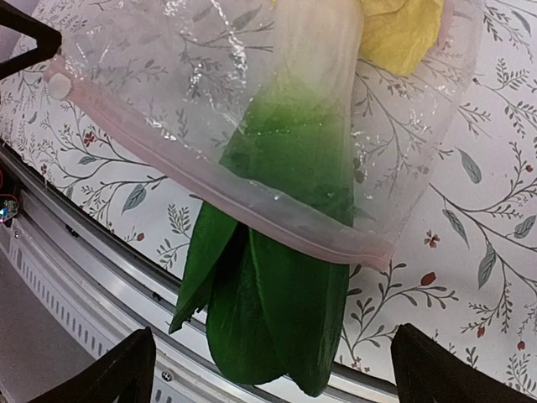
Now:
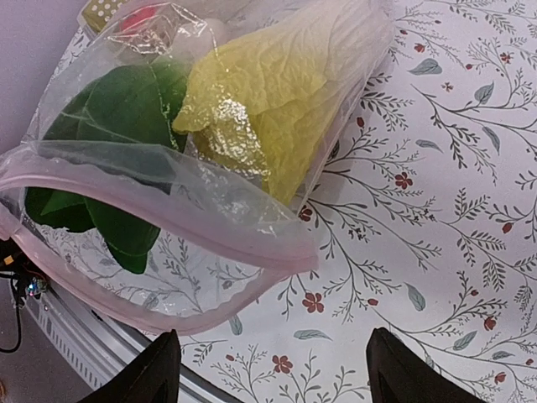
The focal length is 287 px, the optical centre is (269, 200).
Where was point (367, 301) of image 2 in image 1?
[417, 168]
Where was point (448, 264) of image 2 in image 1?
[499, 131]
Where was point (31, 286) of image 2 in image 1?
[2, 212]
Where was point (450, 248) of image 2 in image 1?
[499, 115]
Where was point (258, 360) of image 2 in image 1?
hidden
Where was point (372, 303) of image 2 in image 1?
[422, 171]
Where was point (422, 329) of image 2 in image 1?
[481, 207]
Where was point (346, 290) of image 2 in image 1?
[390, 154]
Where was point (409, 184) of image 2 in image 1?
[447, 46]
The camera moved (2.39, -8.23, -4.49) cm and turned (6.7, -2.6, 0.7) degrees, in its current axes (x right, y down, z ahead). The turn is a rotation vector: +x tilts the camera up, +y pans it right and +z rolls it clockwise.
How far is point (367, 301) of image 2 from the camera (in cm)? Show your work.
In image 1: (417, 168)
Lens distortion: too large to triangulate
Estimated depth: about 20.8 cm
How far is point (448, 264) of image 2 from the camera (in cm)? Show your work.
In image 1: (499, 131)
Lens distortion: too large to triangulate
Estimated depth: about 19.2 cm
